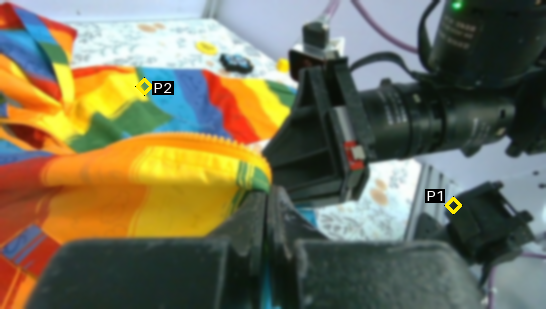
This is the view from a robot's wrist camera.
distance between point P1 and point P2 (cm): 49.3
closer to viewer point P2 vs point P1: point P1
